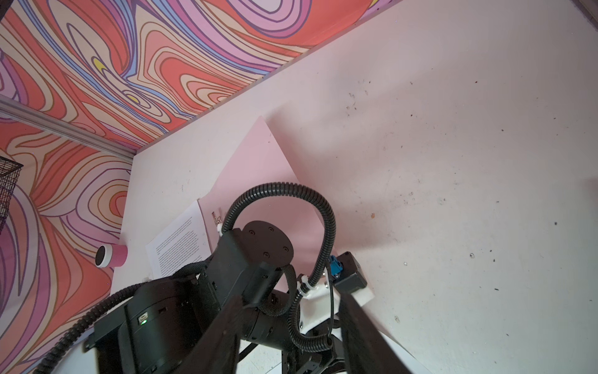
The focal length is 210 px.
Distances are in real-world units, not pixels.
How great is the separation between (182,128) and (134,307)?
0.637m

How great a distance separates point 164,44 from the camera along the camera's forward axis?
0.495m

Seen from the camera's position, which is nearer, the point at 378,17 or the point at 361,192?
the point at 361,192

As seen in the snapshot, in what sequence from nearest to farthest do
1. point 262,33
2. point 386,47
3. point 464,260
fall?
point 464,260
point 386,47
point 262,33

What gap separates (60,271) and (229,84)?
704 millimetres

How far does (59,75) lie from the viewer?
54.0 centimetres

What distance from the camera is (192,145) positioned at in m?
0.639

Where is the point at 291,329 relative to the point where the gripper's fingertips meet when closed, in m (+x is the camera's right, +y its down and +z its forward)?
(0.005, 0.079, 0.108)

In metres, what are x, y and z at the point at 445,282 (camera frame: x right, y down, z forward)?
(0.206, 0.118, 0.273)

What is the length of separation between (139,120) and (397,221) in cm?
81.1

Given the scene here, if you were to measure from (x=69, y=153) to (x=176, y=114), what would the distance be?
0.372 m

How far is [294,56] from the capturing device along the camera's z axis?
541 millimetres

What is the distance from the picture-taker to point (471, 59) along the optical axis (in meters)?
0.327

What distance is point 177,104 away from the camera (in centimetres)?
65.4

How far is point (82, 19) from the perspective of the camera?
438 mm

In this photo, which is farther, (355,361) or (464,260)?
(464,260)

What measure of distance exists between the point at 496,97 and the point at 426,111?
0.277ft

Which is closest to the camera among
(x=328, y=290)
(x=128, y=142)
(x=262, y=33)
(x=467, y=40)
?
(x=328, y=290)

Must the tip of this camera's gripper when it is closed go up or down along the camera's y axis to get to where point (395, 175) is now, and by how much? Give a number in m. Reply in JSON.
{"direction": "up", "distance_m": 0.066}

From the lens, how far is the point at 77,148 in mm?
706

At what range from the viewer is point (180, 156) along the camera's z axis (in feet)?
2.146

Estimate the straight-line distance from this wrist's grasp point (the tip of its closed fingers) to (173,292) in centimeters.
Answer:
12.4

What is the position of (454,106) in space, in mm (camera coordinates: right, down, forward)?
(256, -115, 322)

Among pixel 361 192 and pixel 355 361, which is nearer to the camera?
pixel 355 361

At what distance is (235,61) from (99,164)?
623 mm

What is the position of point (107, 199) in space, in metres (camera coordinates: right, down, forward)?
(-0.646, 0.044, 0.748)

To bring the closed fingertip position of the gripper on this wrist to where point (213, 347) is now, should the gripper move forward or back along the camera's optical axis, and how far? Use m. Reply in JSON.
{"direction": "back", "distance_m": 0.030}
